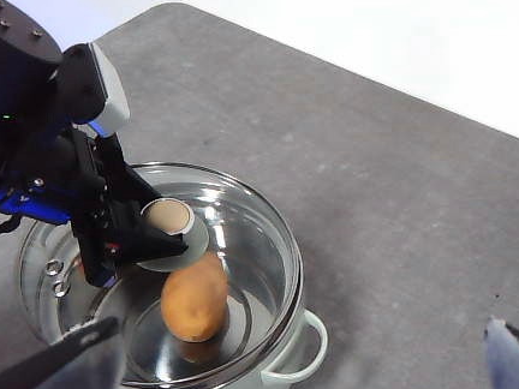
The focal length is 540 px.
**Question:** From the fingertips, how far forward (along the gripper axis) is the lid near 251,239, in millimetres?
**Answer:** about 403 mm

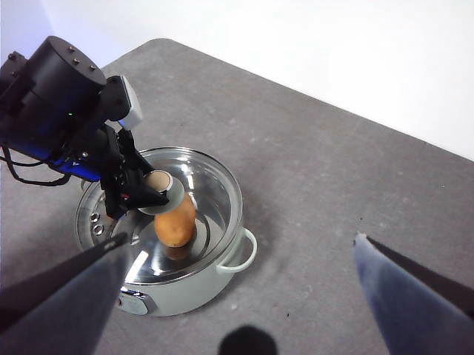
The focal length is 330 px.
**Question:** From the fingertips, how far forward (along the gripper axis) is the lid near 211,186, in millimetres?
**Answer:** about 401 mm

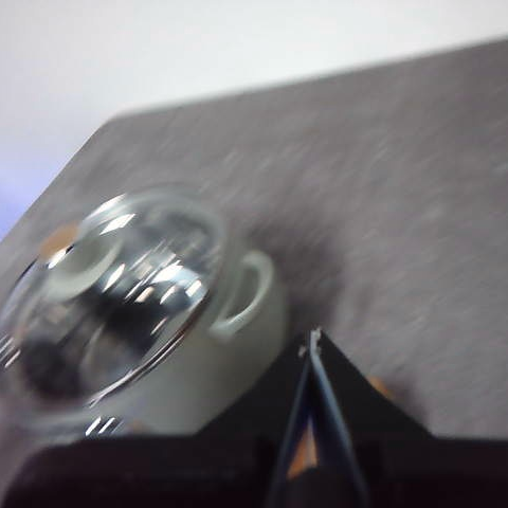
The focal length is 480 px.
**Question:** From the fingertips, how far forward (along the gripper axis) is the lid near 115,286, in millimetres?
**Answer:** about 344 mm

